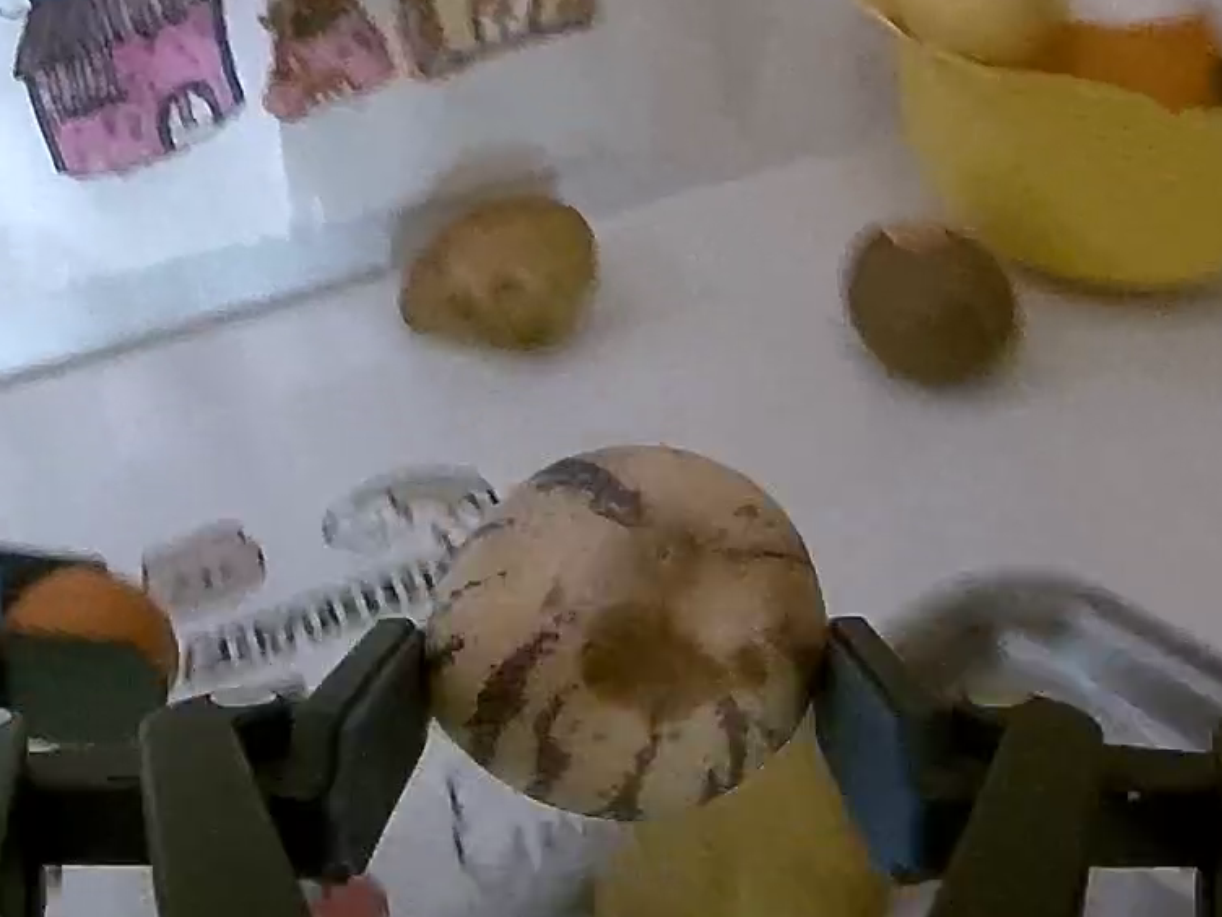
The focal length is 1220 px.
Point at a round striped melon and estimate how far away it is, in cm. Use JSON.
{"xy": [626, 656], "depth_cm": 12.3}
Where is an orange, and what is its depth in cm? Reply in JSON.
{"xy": [86, 617], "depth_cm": 18.1}
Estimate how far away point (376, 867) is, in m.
0.259
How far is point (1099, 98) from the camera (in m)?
0.352
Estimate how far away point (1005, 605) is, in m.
0.300
